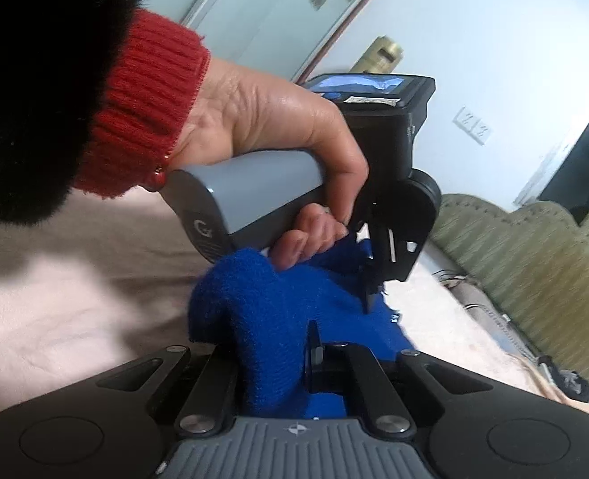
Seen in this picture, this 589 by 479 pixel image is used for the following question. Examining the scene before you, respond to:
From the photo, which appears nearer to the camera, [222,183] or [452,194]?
[222,183]

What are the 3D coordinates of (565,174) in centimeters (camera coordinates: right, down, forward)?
(127.4, -31.9, 115.5)

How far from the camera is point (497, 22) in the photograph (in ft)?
3.567

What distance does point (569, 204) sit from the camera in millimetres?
1169

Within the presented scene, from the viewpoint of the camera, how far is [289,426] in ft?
0.185

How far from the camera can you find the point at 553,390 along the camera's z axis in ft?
1.720

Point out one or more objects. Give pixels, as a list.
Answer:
- red ribbed cuff (144, 107)

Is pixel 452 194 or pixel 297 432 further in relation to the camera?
pixel 452 194

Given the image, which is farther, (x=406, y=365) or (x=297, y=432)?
(x=406, y=365)

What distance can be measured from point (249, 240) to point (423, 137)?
54.68 inches

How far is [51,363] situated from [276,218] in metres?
0.121

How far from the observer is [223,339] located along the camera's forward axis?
0.091m

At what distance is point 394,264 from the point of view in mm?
238

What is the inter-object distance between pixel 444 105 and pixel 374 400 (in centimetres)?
149.9

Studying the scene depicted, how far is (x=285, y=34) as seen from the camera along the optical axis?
1.094m

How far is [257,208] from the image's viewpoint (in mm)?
139

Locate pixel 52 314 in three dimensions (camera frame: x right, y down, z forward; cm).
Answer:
(-11.4, 3.4, 12.3)

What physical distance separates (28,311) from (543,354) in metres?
1.790
